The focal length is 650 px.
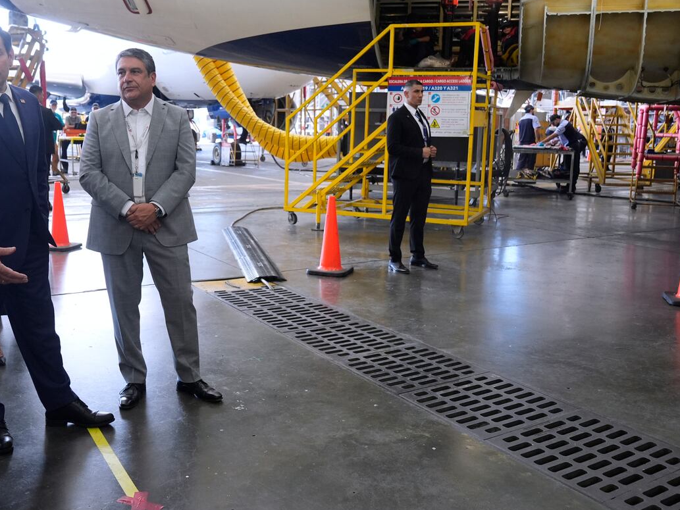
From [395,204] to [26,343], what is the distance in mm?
4005

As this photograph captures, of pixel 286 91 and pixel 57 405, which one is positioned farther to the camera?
pixel 286 91

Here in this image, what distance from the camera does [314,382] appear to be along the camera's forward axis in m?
3.56

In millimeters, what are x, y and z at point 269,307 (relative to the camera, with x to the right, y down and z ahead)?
(-539, 396, 4942)

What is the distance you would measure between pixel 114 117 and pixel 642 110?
12.4 metres

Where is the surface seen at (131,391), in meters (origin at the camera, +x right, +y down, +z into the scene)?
(-1.03, 0.67, 3.21)

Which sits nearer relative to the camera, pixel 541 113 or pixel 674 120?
pixel 674 120

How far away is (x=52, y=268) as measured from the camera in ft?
19.5

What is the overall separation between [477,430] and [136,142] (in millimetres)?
2145

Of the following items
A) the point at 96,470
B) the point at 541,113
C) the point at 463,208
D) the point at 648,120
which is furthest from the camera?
the point at 541,113

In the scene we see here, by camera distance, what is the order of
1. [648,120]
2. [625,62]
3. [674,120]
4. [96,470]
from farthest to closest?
[674,120]
[648,120]
[625,62]
[96,470]

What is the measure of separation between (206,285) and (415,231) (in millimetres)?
2072

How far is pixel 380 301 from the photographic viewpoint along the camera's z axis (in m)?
5.21

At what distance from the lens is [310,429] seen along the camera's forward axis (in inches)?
119

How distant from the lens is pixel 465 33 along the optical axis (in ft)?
26.6

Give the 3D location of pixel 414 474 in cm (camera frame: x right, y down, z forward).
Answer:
(29, 87, 267)

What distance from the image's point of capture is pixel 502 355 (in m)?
4.12

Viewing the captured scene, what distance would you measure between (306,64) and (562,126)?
7.72m

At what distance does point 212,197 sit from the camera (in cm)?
1174

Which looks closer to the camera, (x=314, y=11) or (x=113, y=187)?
(x=113, y=187)

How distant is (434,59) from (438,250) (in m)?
2.39

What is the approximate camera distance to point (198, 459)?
2.70 meters

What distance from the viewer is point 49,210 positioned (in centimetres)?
307
